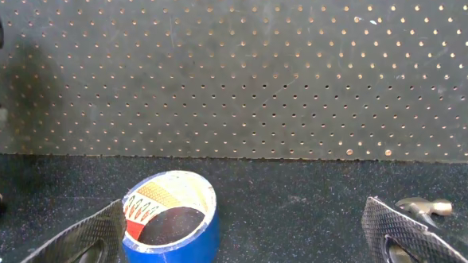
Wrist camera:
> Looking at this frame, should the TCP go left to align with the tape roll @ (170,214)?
yep
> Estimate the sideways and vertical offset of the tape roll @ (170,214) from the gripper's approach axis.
3.3 in to the left / 5.9 in down
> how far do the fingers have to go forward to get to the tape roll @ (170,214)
~5.0 in
